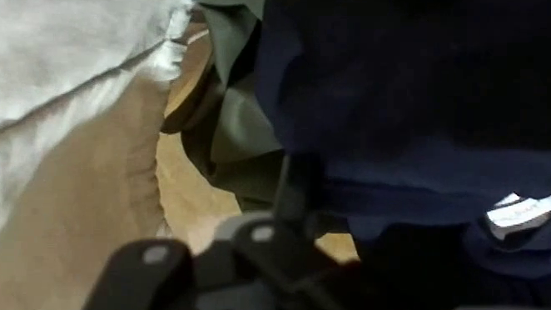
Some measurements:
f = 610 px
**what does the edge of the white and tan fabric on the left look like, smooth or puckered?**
puckered, gathered edge

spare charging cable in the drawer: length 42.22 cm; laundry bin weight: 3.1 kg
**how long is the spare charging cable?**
42.22 cm

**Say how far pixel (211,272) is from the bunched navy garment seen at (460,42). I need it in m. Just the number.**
0.082

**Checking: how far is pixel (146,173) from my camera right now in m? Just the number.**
0.342

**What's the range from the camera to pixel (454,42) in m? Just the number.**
0.148

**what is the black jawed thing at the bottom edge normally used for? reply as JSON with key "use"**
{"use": "gripping and picking up objects"}

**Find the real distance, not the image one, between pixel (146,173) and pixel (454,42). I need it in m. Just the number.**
0.227

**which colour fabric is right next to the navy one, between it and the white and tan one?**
the olive green fabric

